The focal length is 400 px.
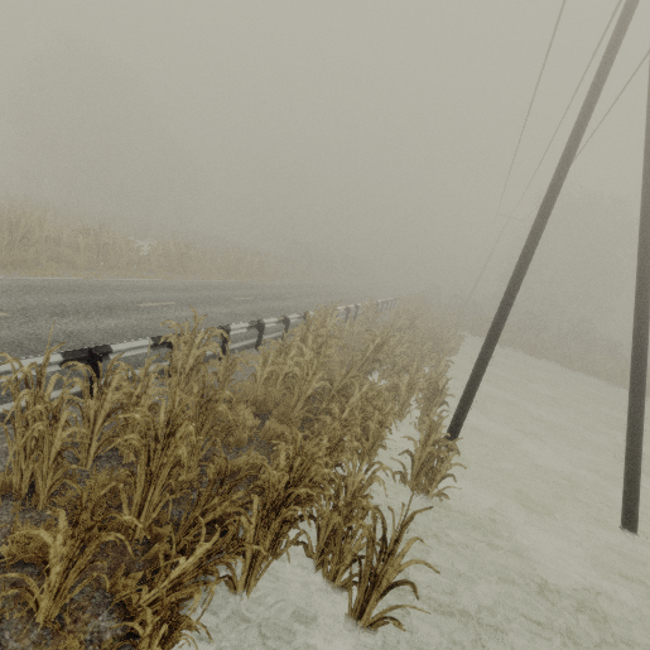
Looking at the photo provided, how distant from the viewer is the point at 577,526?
8.92 meters

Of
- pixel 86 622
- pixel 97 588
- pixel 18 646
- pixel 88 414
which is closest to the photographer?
pixel 18 646

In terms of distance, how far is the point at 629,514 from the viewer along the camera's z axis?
27.8ft

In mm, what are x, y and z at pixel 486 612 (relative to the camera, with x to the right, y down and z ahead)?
(2239, 4024, 5636)

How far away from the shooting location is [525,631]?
18.1 feet

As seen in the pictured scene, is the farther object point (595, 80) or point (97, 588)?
point (595, 80)

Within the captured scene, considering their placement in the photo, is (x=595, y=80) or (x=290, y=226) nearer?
(x=595, y=80)

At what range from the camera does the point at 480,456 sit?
11241 millimetres

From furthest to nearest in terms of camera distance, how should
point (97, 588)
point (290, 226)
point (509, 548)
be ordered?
point (290, 226), point (509, 548), point (97, 588)

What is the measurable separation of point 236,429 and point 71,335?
4.95 m

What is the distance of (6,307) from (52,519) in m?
7.59

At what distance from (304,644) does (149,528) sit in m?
2.14

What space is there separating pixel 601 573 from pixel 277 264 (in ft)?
108

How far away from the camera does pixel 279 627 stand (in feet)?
14.5

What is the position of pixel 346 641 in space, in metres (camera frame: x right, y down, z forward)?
(0.23, 3.62, 4.52)

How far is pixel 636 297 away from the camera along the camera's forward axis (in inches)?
329

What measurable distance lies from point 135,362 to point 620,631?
9635 millimetres

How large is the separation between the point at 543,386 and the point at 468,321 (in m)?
14.9

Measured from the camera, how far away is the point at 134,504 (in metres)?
4.19

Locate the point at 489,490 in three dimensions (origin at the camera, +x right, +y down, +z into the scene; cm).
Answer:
(374, 381, 936)

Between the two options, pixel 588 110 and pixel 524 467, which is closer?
pixel 588 110
